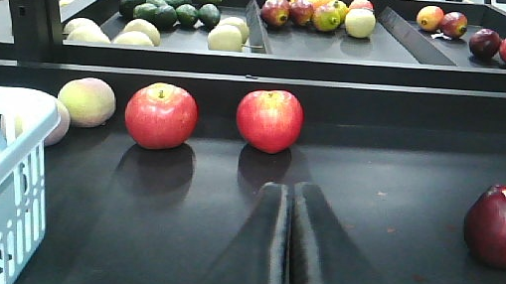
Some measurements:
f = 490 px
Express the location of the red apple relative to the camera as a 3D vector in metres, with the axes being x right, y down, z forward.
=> [-0.178, 0.021, 0.678]
